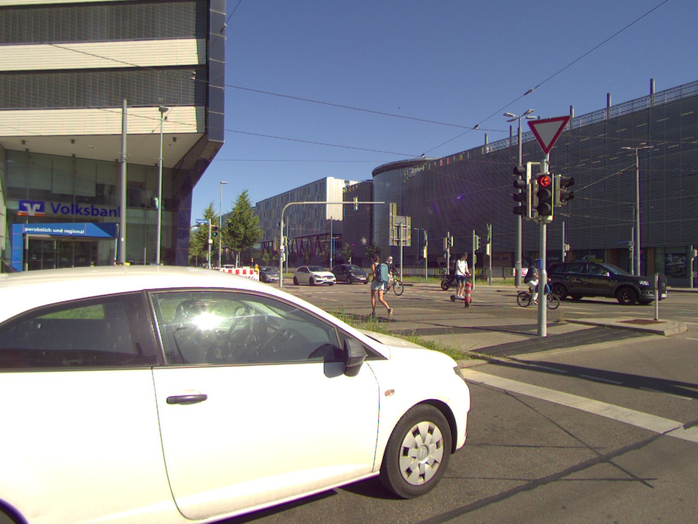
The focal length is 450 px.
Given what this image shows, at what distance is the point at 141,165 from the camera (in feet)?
106

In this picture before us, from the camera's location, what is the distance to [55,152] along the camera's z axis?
29.2 m

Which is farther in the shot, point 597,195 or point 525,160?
point 597,195

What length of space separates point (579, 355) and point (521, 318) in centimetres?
436

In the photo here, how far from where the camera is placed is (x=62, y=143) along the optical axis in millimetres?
27014

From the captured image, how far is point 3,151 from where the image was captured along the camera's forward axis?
27.4m

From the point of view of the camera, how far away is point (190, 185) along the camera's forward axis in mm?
30611

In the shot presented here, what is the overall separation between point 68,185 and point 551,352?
1273 inches

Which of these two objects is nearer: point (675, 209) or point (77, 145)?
point (77, 145)

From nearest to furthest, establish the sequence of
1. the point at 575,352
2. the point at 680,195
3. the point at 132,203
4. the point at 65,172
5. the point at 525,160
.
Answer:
1. the point at 575,352
2. the point at 525,160
3. the point at 65,172
4. the point at 132,203
5. the point at 680,195

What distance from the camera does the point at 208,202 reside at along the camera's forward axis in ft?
145

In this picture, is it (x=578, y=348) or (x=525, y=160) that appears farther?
(x=525, y=160)

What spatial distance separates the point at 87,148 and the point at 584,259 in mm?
64795

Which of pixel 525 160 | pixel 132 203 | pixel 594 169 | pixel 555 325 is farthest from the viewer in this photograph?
pixel 594 169

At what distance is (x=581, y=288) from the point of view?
789 inches

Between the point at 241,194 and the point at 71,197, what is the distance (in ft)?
40.1

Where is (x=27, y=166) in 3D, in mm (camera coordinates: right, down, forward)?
(-21465, -6128, 28279)

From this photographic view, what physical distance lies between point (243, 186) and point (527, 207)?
98.2 feet

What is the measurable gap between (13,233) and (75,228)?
3.32 meters

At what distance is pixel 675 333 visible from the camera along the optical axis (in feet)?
32.3

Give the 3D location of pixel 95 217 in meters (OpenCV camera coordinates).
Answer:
(-20.10, -3.37, 34.03)

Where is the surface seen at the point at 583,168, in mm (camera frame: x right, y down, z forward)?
(34293, -13244, 68294)

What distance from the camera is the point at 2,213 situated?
2734cm
